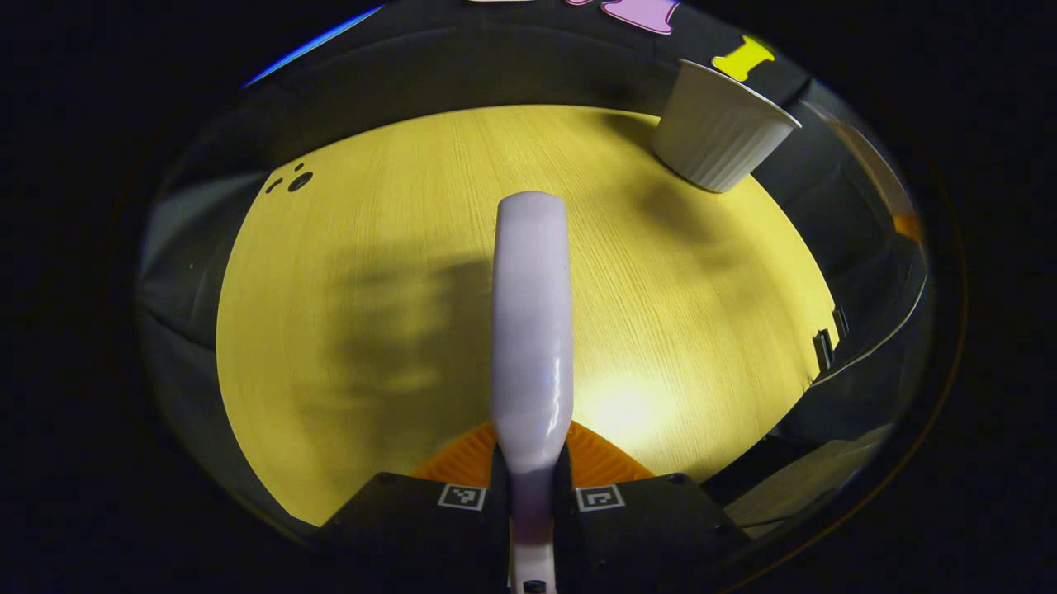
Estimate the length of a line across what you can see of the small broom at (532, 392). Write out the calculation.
Physical size ≈ 3.2 cm
Edges: (490, 392), (572, 392)
Size in the image = 572 - 490 = 82 px
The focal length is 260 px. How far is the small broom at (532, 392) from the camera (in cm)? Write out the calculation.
Depth = focal length × physical size / size in the image = 260 × 3.2 / 82 = 10.1 cm
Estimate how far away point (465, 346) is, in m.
0.186
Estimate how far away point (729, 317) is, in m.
0.213
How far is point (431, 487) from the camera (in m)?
0.063
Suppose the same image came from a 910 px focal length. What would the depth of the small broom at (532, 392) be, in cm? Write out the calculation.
Depth = focal length × physical size / size in the image = 910 × 3.2 / 82 = 35.5 cm
